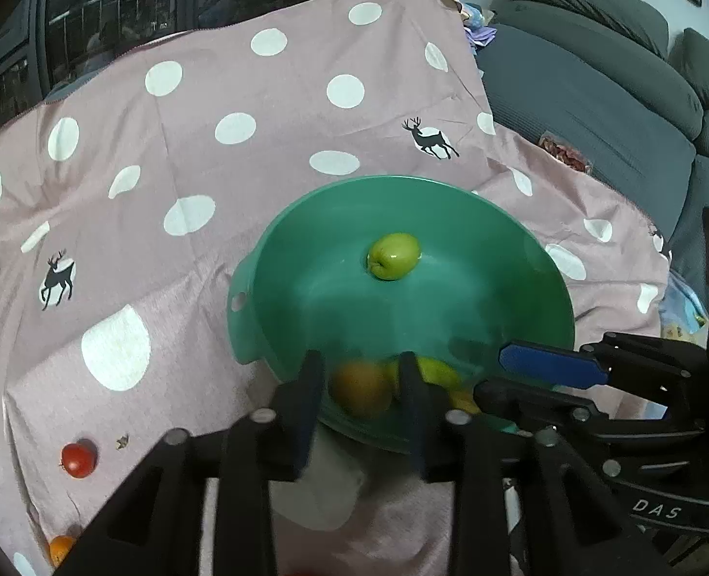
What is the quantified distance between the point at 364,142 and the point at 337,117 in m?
0.079

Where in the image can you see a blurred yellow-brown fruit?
(360, 388)

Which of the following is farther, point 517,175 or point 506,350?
point 517,175

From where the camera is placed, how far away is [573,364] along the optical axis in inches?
4.43

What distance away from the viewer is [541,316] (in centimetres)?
18.3

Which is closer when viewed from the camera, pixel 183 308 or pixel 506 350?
pixel 506 350

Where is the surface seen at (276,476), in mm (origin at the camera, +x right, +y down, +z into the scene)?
(-21, 50, 67)

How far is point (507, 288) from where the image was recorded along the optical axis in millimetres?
226

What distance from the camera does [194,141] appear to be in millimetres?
376

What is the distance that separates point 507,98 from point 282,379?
27.22 inches

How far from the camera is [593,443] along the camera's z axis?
0.209ft

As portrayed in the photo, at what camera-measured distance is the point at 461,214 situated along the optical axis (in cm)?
23.7

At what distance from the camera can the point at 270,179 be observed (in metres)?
0.346

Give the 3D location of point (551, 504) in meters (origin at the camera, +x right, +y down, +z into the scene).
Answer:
(0.042, 0.047, 0.040)

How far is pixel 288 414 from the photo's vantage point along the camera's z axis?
0.081 meters

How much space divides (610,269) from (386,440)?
1.488 ft

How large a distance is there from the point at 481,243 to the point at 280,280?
168mm

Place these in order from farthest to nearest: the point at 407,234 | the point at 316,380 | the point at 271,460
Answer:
the point at 407,234 → the point at 316,380 → the point at 271,460

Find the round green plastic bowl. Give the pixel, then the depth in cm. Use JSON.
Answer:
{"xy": [276, 279], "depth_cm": 19.3}
